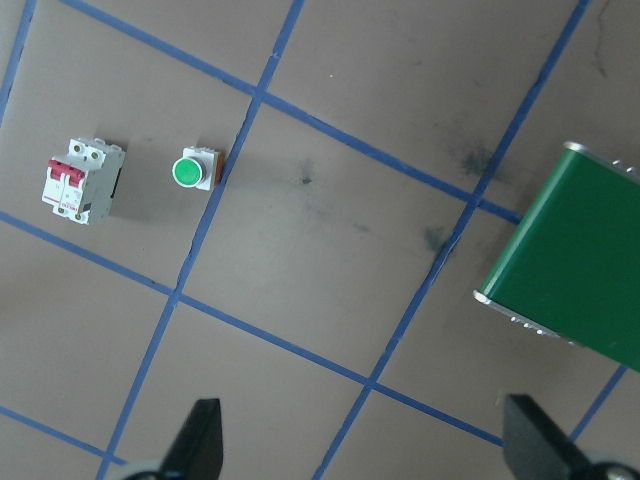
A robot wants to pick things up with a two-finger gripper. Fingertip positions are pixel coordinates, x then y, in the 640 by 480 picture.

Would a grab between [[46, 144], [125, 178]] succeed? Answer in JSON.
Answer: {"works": true}

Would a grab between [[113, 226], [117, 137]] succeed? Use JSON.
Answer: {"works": false, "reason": "slips"}

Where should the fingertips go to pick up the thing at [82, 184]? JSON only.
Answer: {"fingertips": [[41, 159], [119, 201]]}

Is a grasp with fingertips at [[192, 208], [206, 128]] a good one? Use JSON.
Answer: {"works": true}

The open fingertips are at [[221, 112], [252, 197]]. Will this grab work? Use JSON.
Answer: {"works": false, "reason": "misses"}

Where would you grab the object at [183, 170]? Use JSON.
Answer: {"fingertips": [[187, 136], [208, 200]]}

